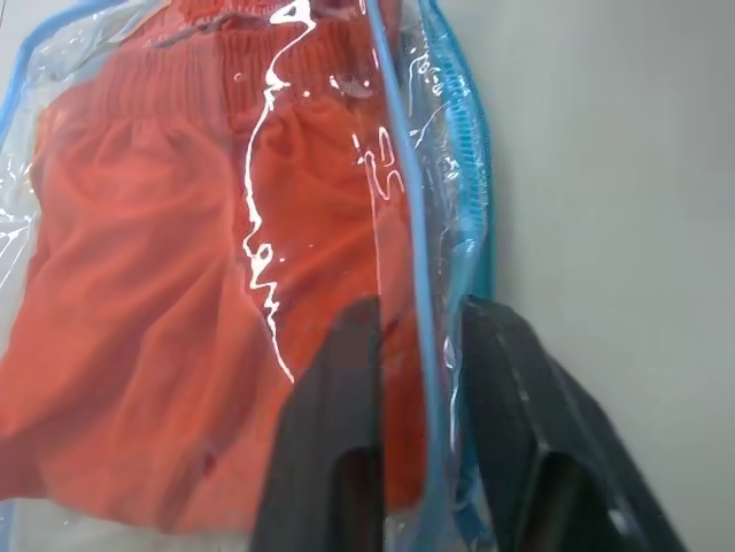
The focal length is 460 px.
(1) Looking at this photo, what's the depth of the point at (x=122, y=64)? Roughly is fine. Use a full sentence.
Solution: Measured from the camera, the point at (x=122, y=64) is 6 in away.
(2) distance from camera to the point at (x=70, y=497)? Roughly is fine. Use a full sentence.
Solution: Seen from the camera, the point at (x=70, y=497) lies at a depth of 4 in.
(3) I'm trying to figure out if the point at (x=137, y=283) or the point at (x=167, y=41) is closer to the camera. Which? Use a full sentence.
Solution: Between the point at (x=137, y=283) and the point at (x=167, y=41), the lens is nearest to the point at (x=137, y=283).
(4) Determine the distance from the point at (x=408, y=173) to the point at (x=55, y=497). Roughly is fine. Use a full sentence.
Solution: The distance separating the point at (x=408, y=173) and the point at (x=55, y=497) is roughly 5 in.
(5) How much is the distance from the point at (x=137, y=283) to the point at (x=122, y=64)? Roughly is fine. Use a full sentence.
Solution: Measured in 3D, the distance from the point at (x=137, y=283) to the point at (x=122, y=64) is 3 in.
